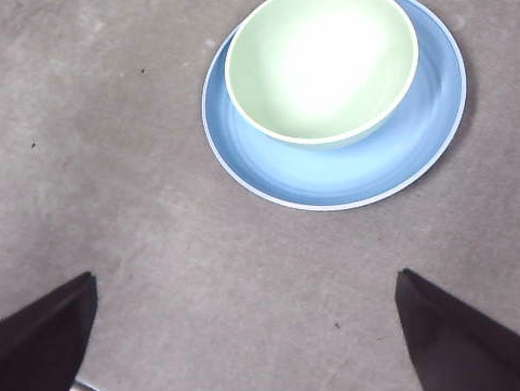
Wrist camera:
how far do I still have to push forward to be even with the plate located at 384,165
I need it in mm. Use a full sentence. The fingertips would draw level with the plate located at 384,165 after a forward move of 236 mm.
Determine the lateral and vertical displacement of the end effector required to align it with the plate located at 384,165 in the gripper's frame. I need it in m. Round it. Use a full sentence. The in-plane displacement from the gripper axis to the plate located at 384,165 amounts to 0.10 m right and 0.06 m down.
